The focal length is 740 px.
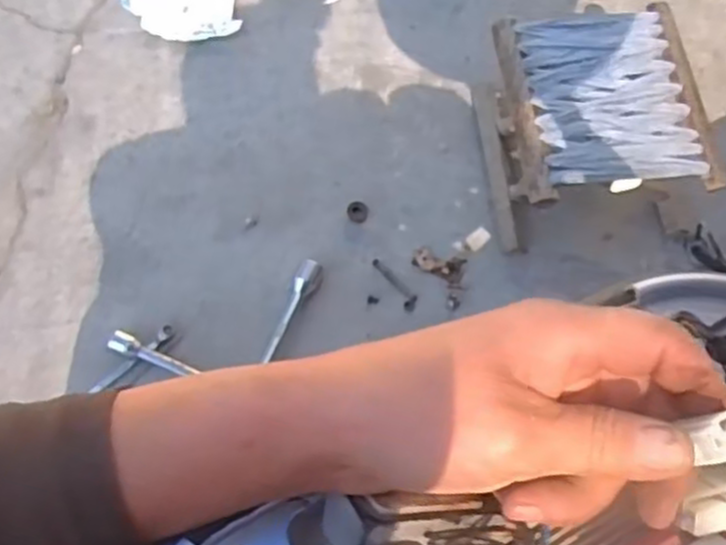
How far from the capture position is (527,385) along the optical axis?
0.784 ft

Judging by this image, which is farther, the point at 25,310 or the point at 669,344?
the point at 25,310

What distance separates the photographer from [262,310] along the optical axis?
872 millimetres

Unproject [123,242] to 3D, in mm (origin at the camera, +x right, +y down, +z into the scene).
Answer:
(-295, -39, 907)

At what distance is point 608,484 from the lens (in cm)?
24.8

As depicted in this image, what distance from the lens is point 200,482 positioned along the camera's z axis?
0.825 feet

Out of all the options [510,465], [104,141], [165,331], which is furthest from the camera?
[104,141]

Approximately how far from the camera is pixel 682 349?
0.25 m

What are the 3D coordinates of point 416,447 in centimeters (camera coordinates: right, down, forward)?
(1.7, 5.5, 23.7)

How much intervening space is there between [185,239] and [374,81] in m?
0.33

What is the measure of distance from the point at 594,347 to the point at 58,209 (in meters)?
0.82

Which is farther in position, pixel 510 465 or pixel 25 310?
pixel 25 310

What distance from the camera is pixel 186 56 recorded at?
39.51 inches

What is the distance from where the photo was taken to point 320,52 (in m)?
1.01

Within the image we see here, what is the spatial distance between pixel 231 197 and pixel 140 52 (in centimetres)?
26.7

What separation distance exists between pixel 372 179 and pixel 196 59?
0.30 meters

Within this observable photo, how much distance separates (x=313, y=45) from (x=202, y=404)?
846 millimetres

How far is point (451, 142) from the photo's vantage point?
95.8 cm

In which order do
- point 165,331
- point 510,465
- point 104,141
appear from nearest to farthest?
point 510,465
point 165,331
point 104,141

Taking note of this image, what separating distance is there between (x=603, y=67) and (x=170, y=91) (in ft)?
1.83

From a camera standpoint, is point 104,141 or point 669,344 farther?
point 104,141

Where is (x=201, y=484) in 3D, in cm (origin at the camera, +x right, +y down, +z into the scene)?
(-5.4, 7.1, 25.2)

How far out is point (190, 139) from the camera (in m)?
0.97
